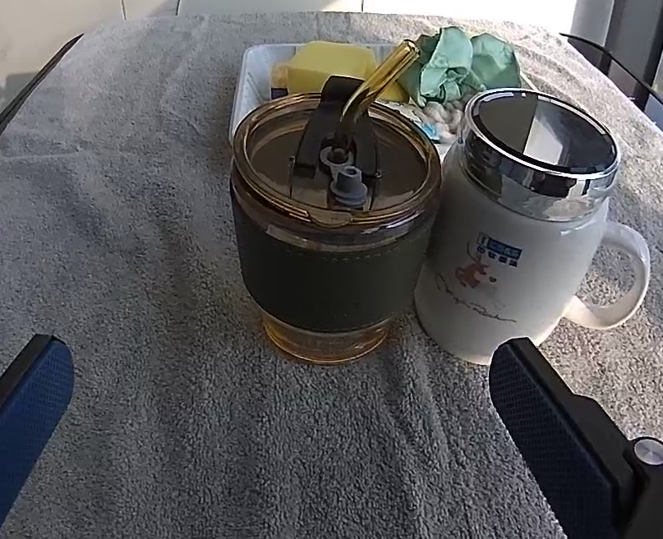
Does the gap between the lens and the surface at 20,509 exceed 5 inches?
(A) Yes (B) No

A

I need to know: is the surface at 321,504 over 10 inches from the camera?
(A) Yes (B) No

B

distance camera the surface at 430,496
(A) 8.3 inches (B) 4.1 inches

A

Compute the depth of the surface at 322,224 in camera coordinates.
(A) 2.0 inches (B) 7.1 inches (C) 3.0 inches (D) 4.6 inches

B

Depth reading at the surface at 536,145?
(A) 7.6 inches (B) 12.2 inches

A

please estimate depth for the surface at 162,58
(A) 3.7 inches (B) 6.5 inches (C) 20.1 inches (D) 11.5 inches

C

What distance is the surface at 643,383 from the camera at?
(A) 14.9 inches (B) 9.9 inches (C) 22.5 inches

B

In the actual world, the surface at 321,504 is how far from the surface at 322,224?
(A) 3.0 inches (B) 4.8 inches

B

